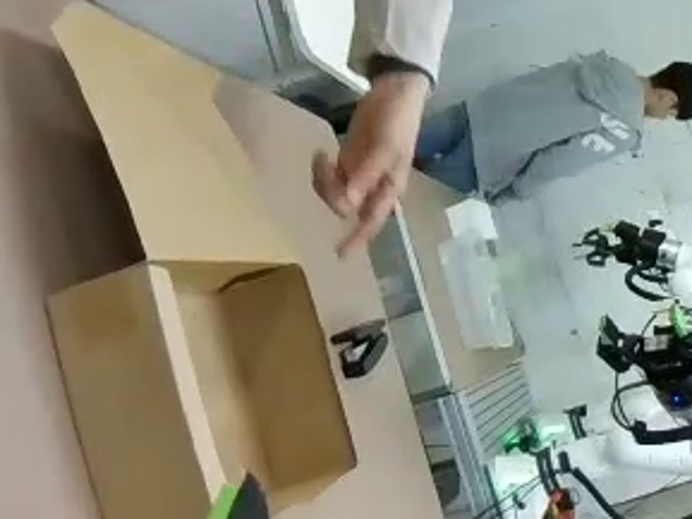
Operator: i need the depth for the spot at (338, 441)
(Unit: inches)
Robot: 28.8 inches
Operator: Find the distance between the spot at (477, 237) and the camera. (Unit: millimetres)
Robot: 2285 millimetres
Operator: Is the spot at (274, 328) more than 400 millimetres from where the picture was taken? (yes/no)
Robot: yes
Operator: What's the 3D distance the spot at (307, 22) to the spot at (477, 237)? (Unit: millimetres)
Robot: 1143 millimetres
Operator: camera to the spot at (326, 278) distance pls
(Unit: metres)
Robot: 1.032 metres
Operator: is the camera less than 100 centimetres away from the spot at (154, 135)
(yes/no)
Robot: yes
